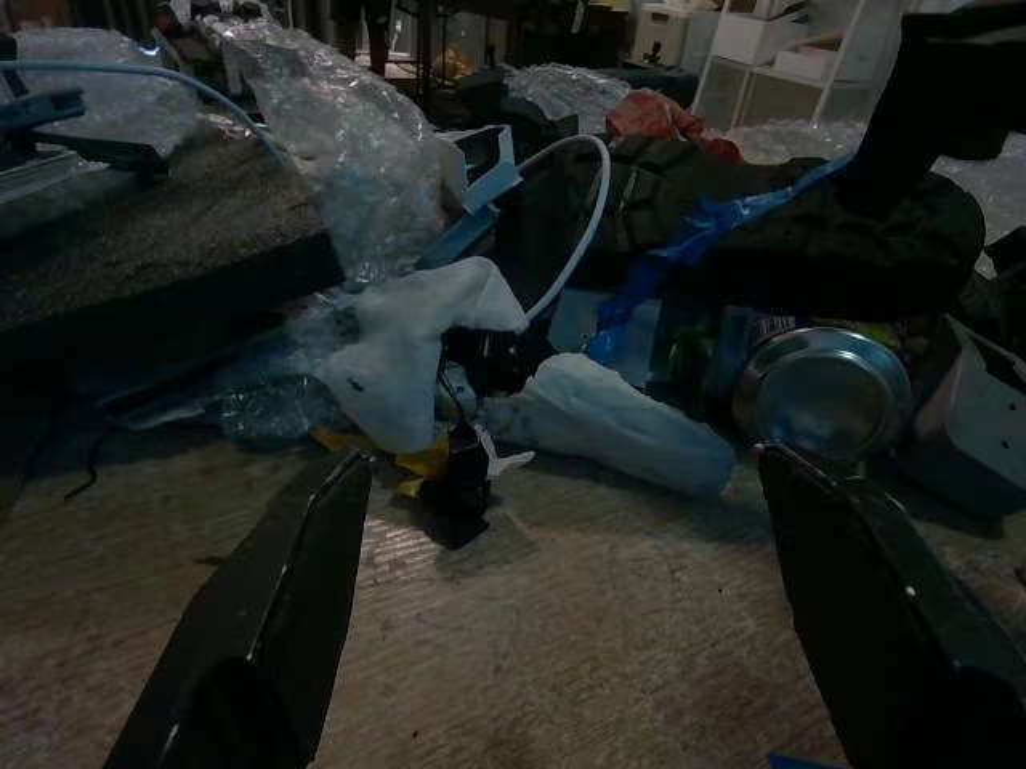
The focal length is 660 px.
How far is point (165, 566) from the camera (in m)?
0.197
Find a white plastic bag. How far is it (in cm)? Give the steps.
Position in the image: (618, 423)
Edge pixels: (518, 392), (732, 452)
Size in pixels = √((732 - 518)² + (452 - 392)²) = 222 px
True size ≈ 7.8 cm
Distance from the camera = focal length × true size / size in pixels = 660 × 7.8 / 222 = 23.2 cm
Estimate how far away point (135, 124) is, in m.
0.321
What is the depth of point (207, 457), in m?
0.238
